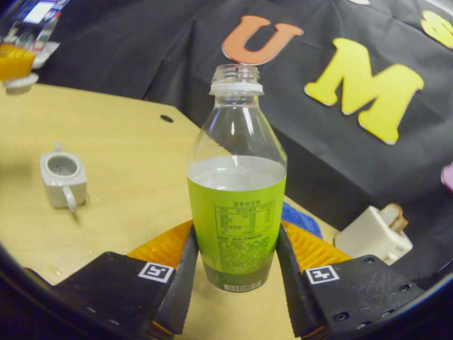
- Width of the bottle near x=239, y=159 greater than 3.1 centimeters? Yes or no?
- yes
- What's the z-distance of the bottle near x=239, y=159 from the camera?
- I'd say 9 centimeters.
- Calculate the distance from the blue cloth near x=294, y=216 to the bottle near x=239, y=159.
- Best guess: 35 centimeters.
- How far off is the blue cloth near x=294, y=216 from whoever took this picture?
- It's 39 centimeters away.
